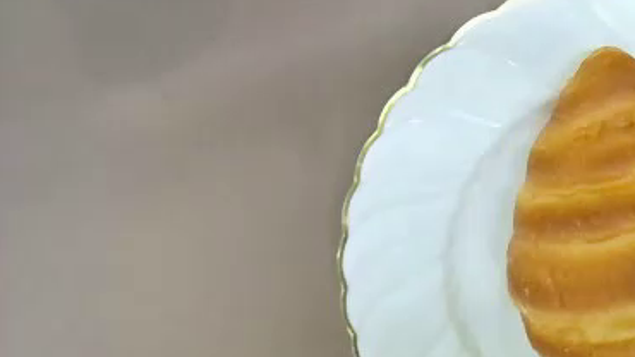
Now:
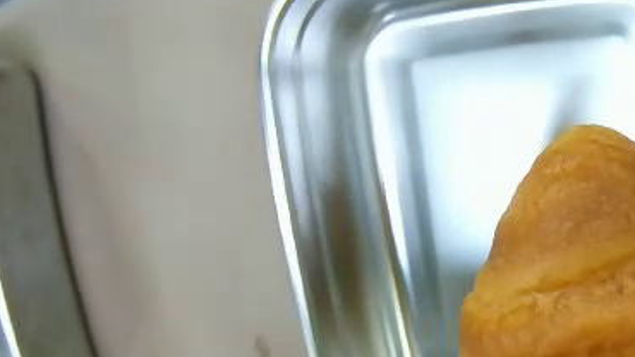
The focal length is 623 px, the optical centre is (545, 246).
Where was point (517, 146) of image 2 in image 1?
out of view
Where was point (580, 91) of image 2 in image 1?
out of view
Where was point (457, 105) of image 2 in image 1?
out of view
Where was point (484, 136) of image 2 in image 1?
out of view
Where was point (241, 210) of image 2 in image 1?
out of view
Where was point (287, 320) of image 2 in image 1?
out of view
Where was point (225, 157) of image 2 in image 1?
out of view
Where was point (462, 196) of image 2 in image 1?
out of view
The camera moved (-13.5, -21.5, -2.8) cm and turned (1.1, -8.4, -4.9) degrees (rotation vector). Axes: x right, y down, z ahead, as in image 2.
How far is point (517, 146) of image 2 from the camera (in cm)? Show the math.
Match in image 1: out of view, so can't triangulate
Estimated depth ~ 20.3 cm
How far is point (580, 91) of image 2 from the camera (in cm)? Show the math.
Match in image 1: out of view, so can't triangulate
Estimated depth ~ 19.8 cm
